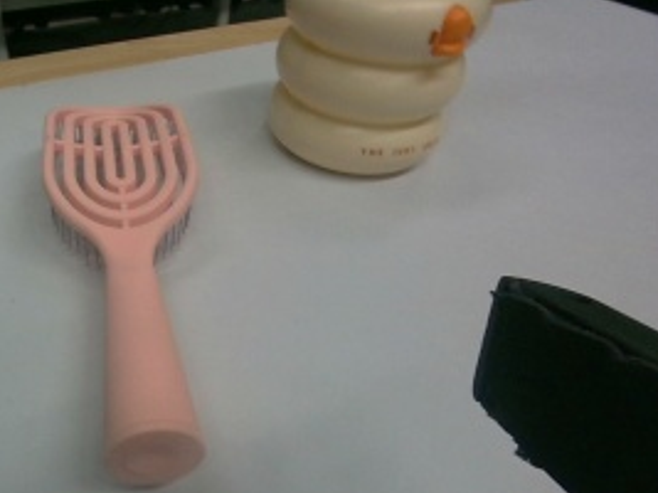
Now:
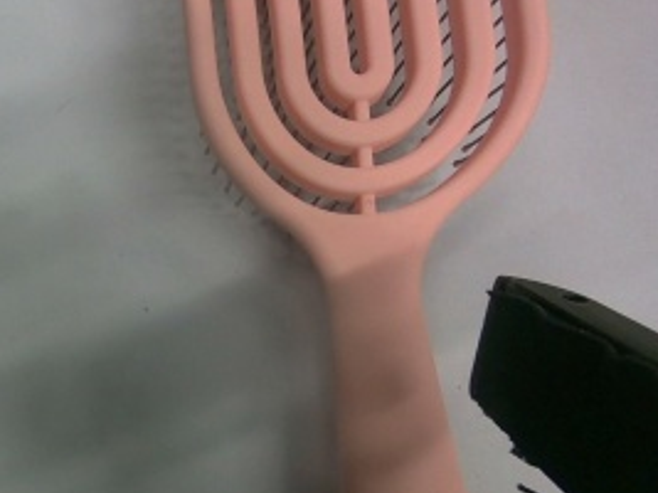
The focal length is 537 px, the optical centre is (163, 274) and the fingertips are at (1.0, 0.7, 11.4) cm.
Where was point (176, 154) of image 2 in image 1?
[44, 242]
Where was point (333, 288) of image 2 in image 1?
[107, 259]
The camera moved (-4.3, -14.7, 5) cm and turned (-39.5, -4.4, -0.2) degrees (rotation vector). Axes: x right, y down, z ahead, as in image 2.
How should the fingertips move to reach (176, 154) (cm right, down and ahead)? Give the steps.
Same point in image 1: (44, 242)
Lens distortion: small
Corrected for the turn = (44, 242) rotated by (39.5, 4.4, 0.2) degrees = (55, -221)
Shift in y = -221 - 154 = -375 px
Pixels from centre = -221 - 274 = -495 px
Depth = (focal length * move down - pixels from centre * move ahead) / shift = (537 * (-14.7) - (-495) * 5) / (-375) = (-7893.9 - (-2475)) / (-375) = -5418.9 / (-375) = 14.5 cm
Right of the camera = (x - centre x) * depth / focal length = (176 - 163) * 14.5 / 537 = 0.4 cm
Down from the camera = (y - centre y) * depth / focal length = (154 - 274) * 14.5 / 537 = -3.2 cm
From the fingertips = (right, down, depth) - fingertips = (0.4, -3.2, 14.5) - (1.0, 0.7, 11.4) = (-0.6, -3.9, 3.1) cm
Is that point where the fingertips would close? no
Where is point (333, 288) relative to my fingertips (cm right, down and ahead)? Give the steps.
Same point in image 1: (107, 259)
Lens distortion: small
Corrected for the turn = (107, 259) rotated by (39.5, 4.4, 0.2) degrees = (140, -193)
Shift in y = -193 - 288 = -481 px
Pixels from centre = -193 - 274 = -467 px
Depth = (focal length * move down - pixels from centre * move ahead) / shift = (537 * (-14.7) - (-467) * 5) / (-481) = (-7893.9 - (-2335)) / (-481) = -5558.9 / (-481) = 11.6 cm
Right of the camera = (x - centre x) * depth / focal length = (333 - 163) * 11.6 / 537 = 3.7 cm
Down from the camera = (y - centre y) * depth / focal length = (288 - 274) * 11.6 / 537 = 0.3 cm
From the fingertips = (right, down, depth) - fingertips = (3.7, 0.3, 11.6) - (1.0, 0.7, 11.4) = (2.7, -0.4, 0.2) cm
Is that point where the fingertips would close? maybe
